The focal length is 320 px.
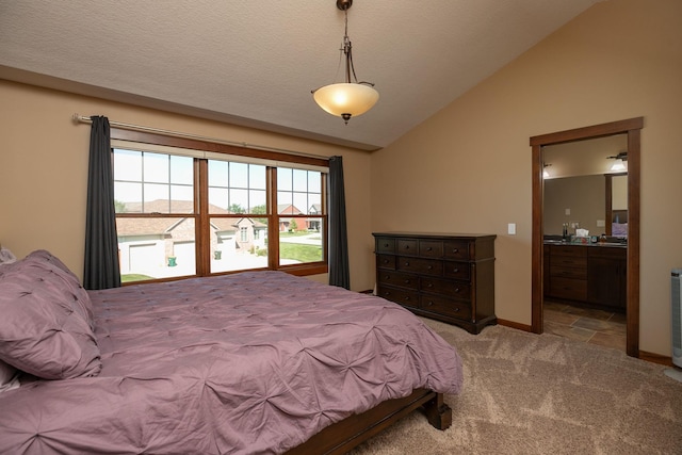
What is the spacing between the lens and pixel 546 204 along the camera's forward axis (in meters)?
5.42

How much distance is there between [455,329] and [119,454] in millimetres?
3256

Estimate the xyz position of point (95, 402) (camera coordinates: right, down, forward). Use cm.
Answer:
(-76, 54, 100)

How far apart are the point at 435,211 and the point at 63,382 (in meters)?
4.03

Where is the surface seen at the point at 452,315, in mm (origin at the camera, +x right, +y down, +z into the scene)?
(1254, 996, 3619)

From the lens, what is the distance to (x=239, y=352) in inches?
51.1

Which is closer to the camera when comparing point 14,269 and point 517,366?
point 14,269

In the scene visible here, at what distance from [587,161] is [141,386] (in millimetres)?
6131

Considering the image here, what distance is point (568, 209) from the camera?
5.16 metres

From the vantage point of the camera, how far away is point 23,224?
267 cm

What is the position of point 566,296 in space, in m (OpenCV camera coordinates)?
(3.21, 0.99, 4.57)

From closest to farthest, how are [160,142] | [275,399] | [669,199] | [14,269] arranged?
[275,399], [14,269], [669,199], [160,142]

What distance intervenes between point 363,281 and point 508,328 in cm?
219

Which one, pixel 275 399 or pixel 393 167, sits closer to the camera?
pixel 275 399

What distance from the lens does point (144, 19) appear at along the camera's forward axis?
7.55ft

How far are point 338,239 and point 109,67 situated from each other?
9.97 feet

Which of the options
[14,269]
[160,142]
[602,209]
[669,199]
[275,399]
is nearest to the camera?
[275,399]

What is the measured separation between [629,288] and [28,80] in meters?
5.37

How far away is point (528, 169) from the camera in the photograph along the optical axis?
3.46 m

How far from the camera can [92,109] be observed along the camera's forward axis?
295 cm

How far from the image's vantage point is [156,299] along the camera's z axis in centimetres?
220

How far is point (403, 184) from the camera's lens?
4.73m
